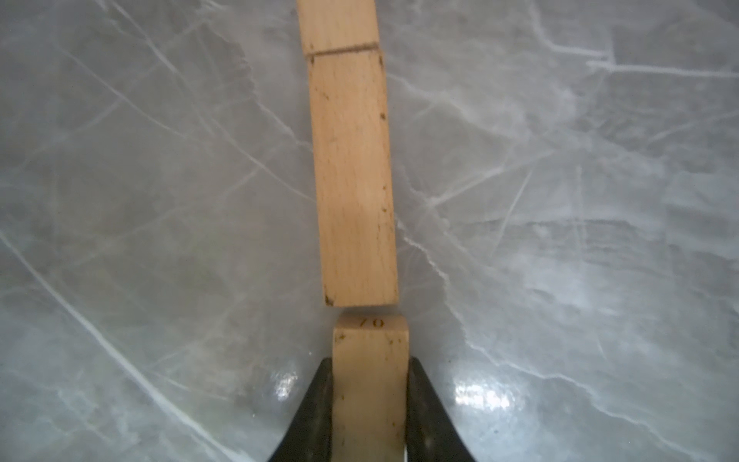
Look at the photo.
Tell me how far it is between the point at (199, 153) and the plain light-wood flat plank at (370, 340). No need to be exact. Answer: 9 centimetres
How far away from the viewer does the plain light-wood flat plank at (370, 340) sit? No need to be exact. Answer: 8 centimetres
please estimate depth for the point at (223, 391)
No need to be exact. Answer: 10 centimetres
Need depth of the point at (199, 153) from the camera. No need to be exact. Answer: 10 centimetres
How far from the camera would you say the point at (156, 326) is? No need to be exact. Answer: 10 centimetres
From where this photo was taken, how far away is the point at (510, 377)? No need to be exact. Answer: 10 centimetres
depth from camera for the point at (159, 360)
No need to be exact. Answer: 10 centimetres
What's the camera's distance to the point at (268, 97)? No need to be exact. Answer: 10 centimetres
